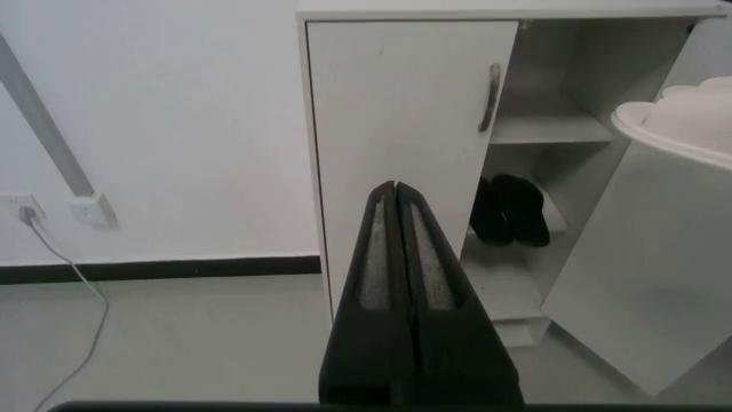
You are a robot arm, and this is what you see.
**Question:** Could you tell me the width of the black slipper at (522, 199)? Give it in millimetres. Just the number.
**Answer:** 91

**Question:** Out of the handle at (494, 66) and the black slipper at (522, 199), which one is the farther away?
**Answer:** black slipper

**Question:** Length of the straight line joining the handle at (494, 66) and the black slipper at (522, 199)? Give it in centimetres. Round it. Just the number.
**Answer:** 42

